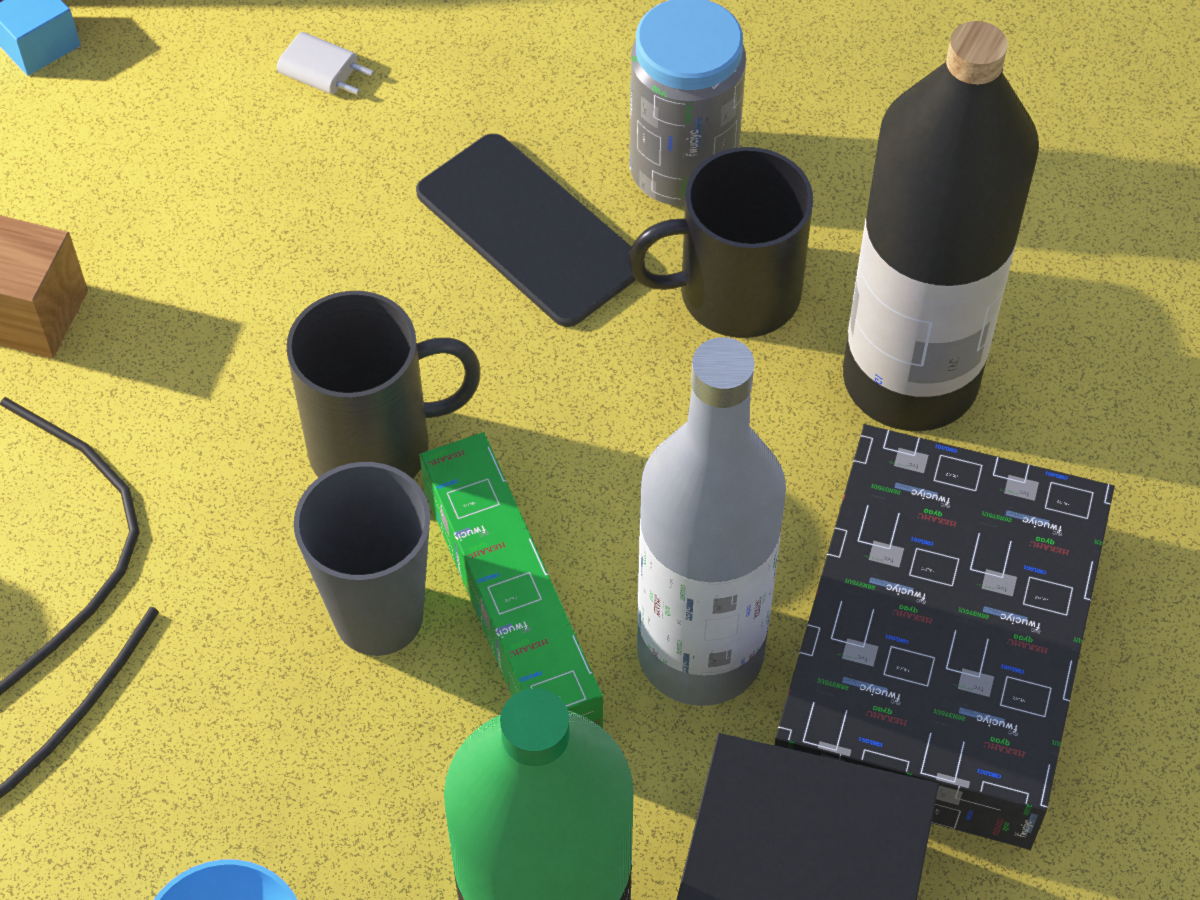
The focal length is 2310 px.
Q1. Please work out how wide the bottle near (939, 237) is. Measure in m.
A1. 0.09

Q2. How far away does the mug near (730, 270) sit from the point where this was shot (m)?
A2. 1.43

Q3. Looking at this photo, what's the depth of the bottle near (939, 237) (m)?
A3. 1.28

